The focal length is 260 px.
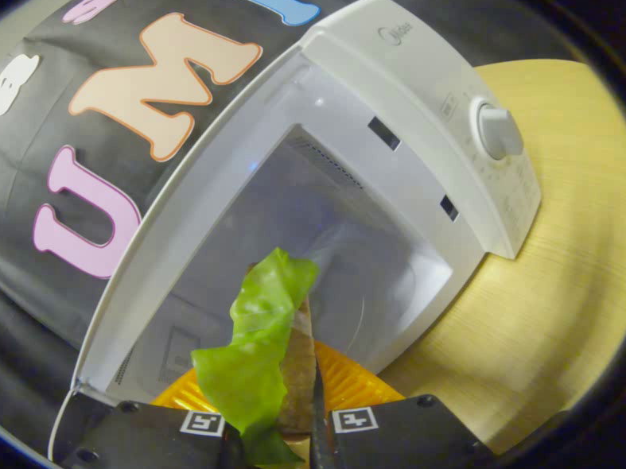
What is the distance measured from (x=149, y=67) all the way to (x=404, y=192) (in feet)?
1.895

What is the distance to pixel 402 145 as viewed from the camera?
0.145 metres

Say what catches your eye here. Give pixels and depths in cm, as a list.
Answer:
- upright green-leafed sandwich food (258, 358): 7.3 cm

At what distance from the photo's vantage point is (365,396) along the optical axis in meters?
0.078

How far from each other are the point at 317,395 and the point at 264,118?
13.9 cm

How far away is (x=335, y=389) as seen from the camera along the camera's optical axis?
0.083 metres

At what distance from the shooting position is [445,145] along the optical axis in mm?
130

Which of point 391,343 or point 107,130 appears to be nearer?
point 391,343

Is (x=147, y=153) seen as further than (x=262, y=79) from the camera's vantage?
Yes

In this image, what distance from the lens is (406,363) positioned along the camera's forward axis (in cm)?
21.7

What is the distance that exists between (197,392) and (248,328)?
0.038m

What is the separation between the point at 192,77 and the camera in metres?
0.393

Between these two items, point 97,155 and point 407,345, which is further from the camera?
point 97,155

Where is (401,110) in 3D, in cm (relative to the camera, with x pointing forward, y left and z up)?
(12.0, -5.2, 7.7)

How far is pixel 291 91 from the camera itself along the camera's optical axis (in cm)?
11.1

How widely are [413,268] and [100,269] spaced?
0.608m

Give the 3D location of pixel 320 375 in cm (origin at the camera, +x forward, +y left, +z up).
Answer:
(9.1, -0.6, -6.6)

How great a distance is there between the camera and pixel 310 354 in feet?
0.325
